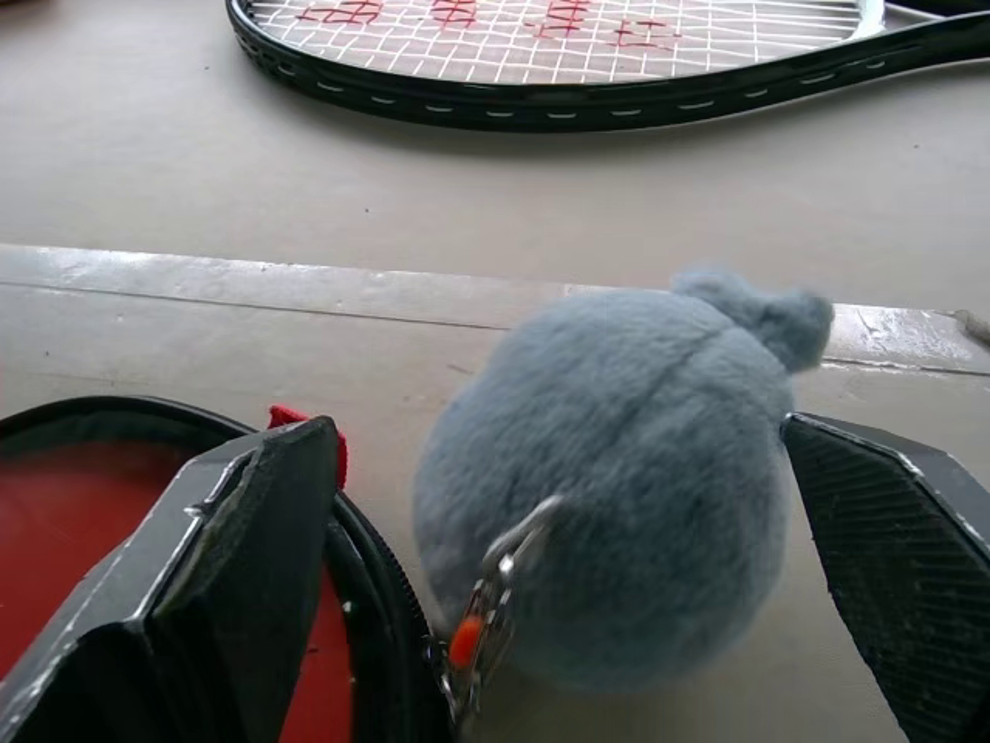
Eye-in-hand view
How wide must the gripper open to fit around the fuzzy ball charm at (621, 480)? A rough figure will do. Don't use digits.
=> Six centimetres
